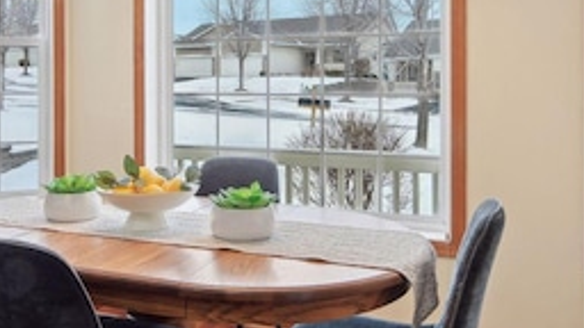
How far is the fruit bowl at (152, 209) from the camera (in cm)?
200.0
